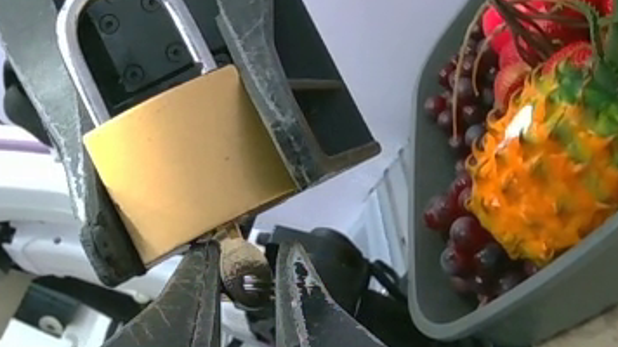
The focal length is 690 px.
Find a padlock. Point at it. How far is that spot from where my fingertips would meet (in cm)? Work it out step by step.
Where the fingertips would meet: at (252, 257), depth ≈ 14.9 cm
Padlock: at (188, 163), depth ≈ 14.1 cm
Ahead = object depth - fingertip depth = 14.1 - 14.9 = -0.8 cm
Right of the fingertips ≈ -1.3 cm
Down from the fingertips ≈ -2.0 cm
Total distance = √(ahead² + right² + down²) = √((-0.8)² + (-1.3)² + (-2.0)²) = 2.5 cm
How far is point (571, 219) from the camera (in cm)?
33.4
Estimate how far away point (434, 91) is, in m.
0.628
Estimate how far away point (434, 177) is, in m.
0.542
